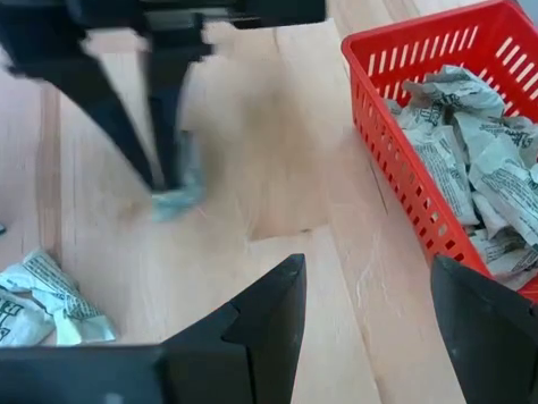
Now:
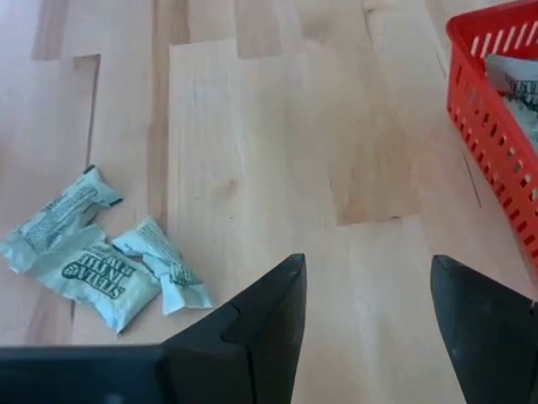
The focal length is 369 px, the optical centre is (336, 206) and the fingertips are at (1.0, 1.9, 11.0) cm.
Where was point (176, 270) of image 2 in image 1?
[70, 304]
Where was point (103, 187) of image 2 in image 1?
out of view
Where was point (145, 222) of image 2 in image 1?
[34, 255]
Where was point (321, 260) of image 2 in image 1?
[233, 277]
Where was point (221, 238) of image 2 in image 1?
[125, 265]
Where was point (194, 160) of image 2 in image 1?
[92, 182]
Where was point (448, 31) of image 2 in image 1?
[344, 48]
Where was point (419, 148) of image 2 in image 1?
[328, 160]
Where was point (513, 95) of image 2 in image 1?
[411, 108]
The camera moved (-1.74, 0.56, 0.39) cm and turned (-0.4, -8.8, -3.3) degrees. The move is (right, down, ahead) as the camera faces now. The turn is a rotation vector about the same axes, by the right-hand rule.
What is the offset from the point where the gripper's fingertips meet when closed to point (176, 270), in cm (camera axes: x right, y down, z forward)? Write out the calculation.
Same point in image 1: (70, 304)
Lens distortion: small
Without the rotation = (70, 304) rotated by (0.4, 8.8, 3.3) degrees = (144, 280)
Parallax in x = 144 − 176 = -32 px
Pixels from centre = 144 − 336 = -192 px
Depth = (focal length × move right − pixels from centre × move ahead) ÷ parallax = (369 × (-1.74) − (-192) × 0.39) ÷ (-32) = (-642.06 − (-74.88)) ÷ (-32) = -567.18 ÷ (-32) = 17.7 cm
Right of the camera = (x − centre x) × depth ÷ focal length = (176 − 336) × 17.7 ÷ 369 = -7.7 cm
Down from the camera = (y − centre y) × depth ÷ focal length = (270 − 206) × 17.7 ÷ 369 = 3.1 cm
Offset = (right, down, depth) − fingertips = (-7.7, 3.1, 17.7) − (1.0, 1.9, 11.0) = (-8.7, 1.2, 6.7) cm
Is that point where the fingertips would close? no
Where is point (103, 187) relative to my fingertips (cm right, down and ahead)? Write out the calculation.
Same point in image 1: out of view, so can't triangulate
Estimated depth ≈ 19.1 cm
Right of the camera = (x − centre x) × depth ÷ focal length = (103 − 336) × 19.1 ÷ 369 = -12.1 cm
Down from the camera = (y − centre y) × depth ÷ focal length = (187 − 206) × 19.1 ÷ 369 = -1.0 cm
Offset = (right, down, depth) − fingertips = (-12.1, -1.0, 19.1) − (1.0, 1.9, 11.0) = (-13.1, -2.9, 8.1) cm
Is that point where the fingertips would close? no
